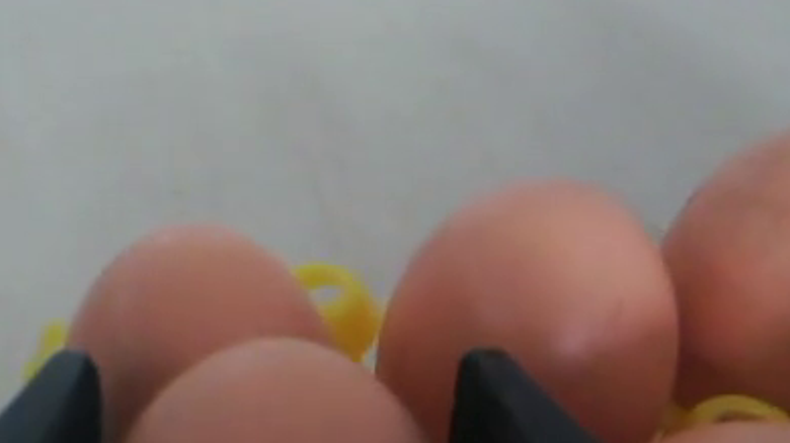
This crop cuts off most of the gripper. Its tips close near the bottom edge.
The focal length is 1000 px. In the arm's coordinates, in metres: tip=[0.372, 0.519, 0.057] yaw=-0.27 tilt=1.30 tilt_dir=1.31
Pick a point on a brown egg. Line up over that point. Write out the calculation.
Brown egg: pixel (541, 272)
Spot straight below the gripper: below the image
Offset right in the image ≈ 0.038 m
Offset up in the image ≈ 0.028 m
Image right, in the arm's axes = (cos(yaw), sin(yaw)) = (cos(-0.27), sin(-0.27)) = (0.964, -0.267)
Image up, in the arm's axes = (-sin(yaw), cos(yaw)) = (0.267, 0.964)
Move = offset right * image right + offset up * image up = 0.038 * (0.964, -0.267) + 0.028 * (0.267, 0.964) = (0.044, 0.017) m
Goal = tip + move = (0.372, 0.519) + (0.044, 0.017) = (0.416, 0.536) m
Length of the move = sqrt(0.044^2 + 0.017^2) = 0.047 m
Lined up before the move (within 0.02 m)? 0.047 >= 0.02, so no
